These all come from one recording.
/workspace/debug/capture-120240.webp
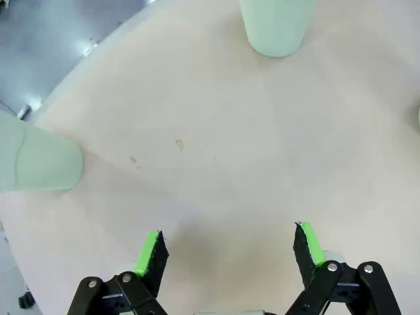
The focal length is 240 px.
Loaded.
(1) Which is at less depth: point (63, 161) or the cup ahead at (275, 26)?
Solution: cup ahead at (275, 26)
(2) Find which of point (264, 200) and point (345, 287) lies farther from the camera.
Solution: point (264, 200)
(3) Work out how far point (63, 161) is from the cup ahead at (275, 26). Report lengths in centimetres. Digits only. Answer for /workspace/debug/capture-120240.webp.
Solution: 26.8
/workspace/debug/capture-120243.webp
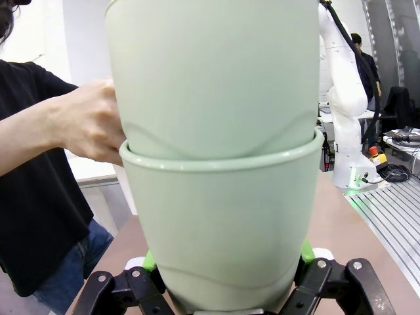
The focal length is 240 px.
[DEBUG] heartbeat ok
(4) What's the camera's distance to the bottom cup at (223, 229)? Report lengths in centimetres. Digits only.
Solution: 7.1
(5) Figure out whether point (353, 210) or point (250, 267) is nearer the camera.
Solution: point (250, 267)
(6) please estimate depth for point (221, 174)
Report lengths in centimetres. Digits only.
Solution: 6.3
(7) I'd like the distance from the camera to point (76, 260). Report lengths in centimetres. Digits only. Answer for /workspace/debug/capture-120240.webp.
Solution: 26.7
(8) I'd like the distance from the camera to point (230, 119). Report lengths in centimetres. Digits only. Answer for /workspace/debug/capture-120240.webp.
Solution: 25.3
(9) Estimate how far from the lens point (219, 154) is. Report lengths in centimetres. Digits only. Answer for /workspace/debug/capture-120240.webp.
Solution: 25.1
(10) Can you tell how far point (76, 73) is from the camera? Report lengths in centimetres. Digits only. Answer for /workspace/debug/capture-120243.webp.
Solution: 171.3
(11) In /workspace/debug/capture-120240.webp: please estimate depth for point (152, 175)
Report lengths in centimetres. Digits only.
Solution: 26.1
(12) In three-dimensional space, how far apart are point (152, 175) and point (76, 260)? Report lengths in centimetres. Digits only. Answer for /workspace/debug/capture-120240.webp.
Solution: 16.6
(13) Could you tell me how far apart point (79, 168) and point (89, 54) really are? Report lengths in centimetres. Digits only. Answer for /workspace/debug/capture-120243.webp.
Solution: 123.9
